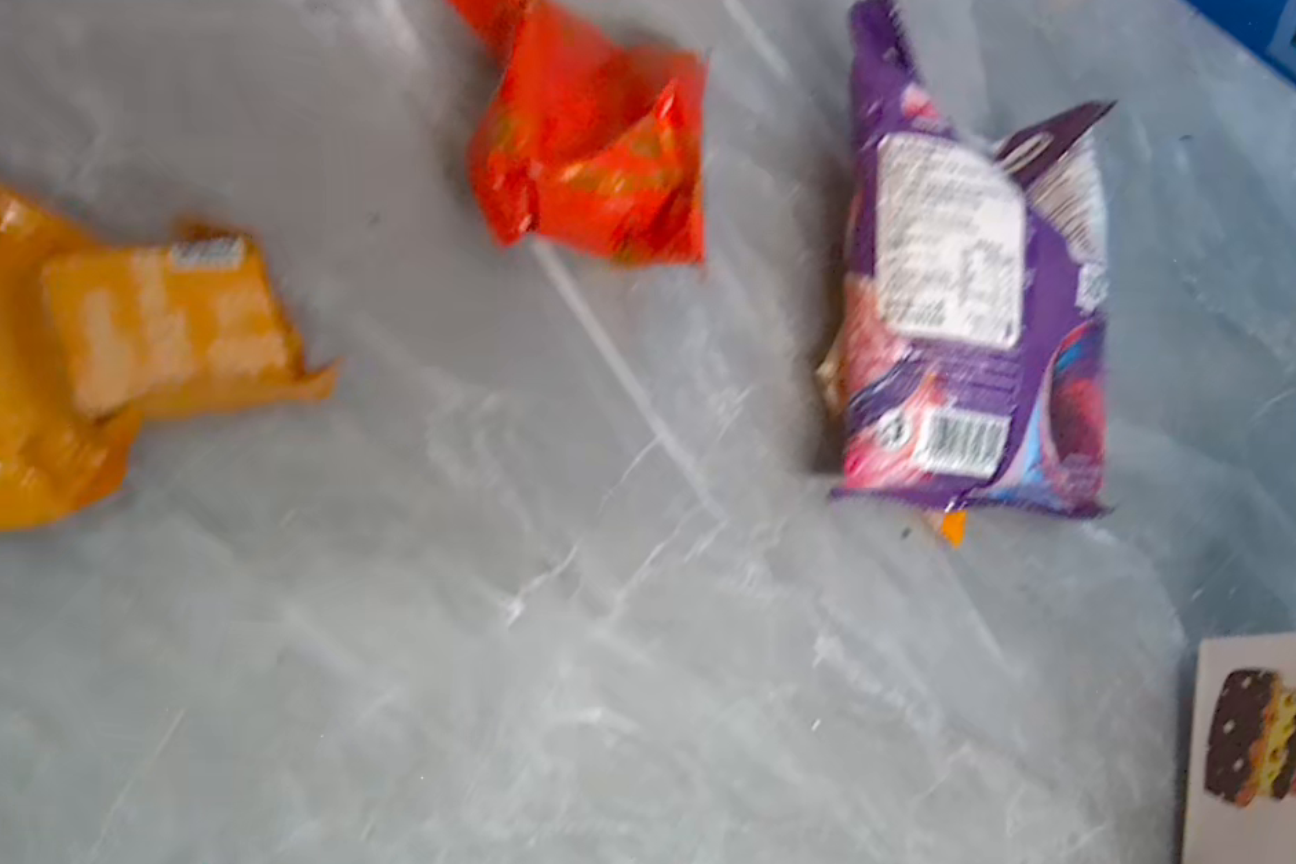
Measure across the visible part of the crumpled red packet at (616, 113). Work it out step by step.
Actual size ≈ 6.1 cm
Edge pixels: (485, 112), (703, 114)
Size in the image = √((703 − 485)² + (114 − 112)²) = 218 px
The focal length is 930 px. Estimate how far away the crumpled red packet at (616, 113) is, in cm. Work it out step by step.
Depth = focal length × actual size / size in the image = 930 × 6.1 / 218 = 26.0 cm
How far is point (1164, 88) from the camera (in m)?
0.478
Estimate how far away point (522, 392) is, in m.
0.258
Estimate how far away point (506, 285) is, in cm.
26.0
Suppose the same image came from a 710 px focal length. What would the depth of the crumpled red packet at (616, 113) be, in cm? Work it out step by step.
Depth = focal length × actual size / size in the image = 710 × 6.1 / 218 = 19.9 cm
